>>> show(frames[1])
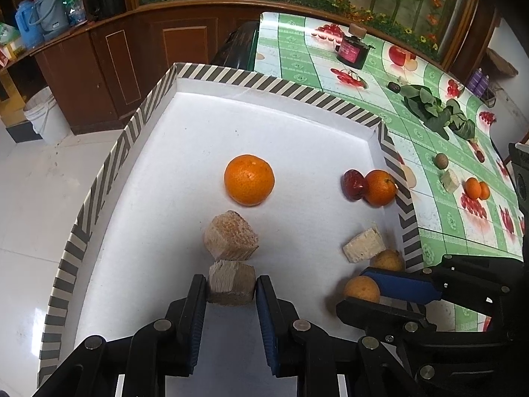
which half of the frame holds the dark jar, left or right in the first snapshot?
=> right
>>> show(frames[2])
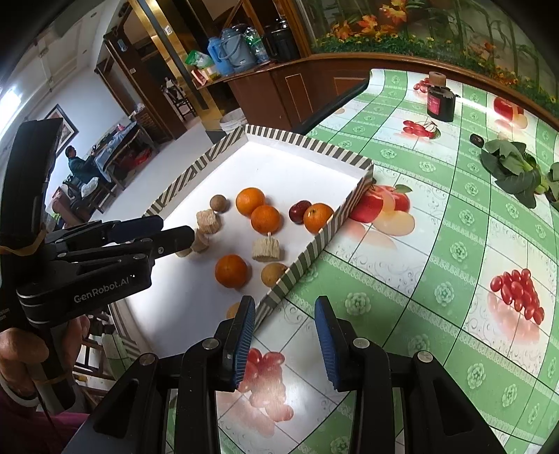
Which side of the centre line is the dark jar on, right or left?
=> right
